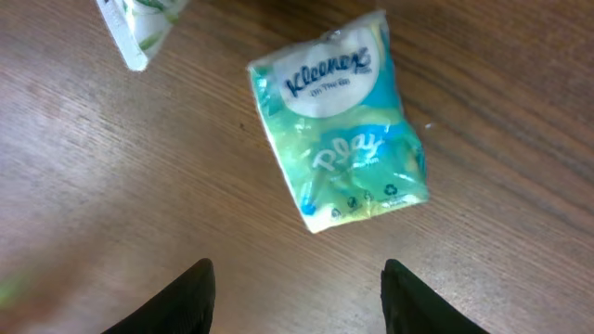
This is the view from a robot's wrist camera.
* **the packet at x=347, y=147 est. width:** 1.9 in
